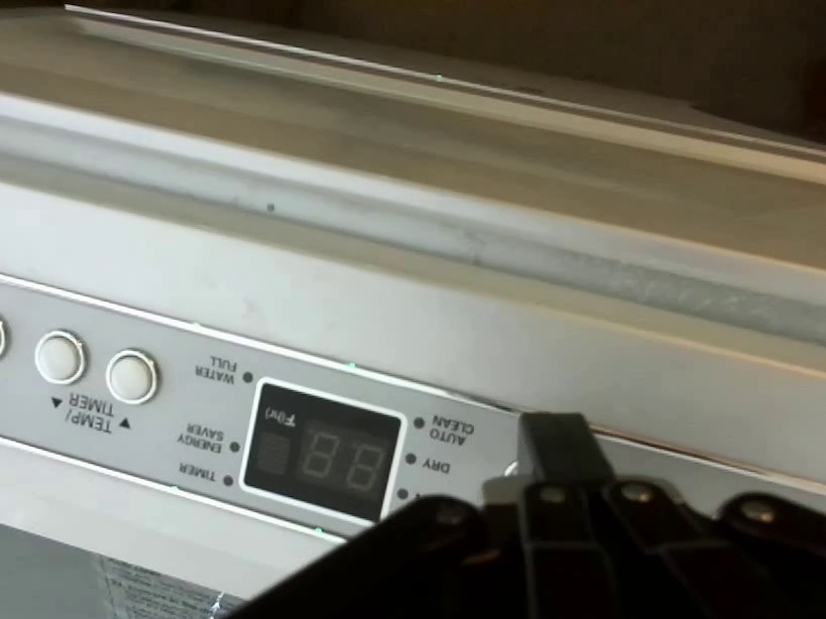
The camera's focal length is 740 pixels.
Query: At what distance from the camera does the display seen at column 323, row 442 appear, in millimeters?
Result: Approximately 201 millimeters.
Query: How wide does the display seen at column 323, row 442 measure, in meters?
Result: Approximately 0.041 meters.
